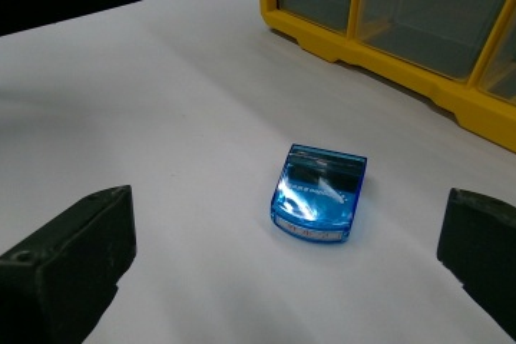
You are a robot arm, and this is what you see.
How wide is the blue translucent box, so I know how far to open the claw? (in centimeters) Just the number.
4.6
Need depth of the blue translucent box from the camera. (in centimeters) Just the number.
17.9
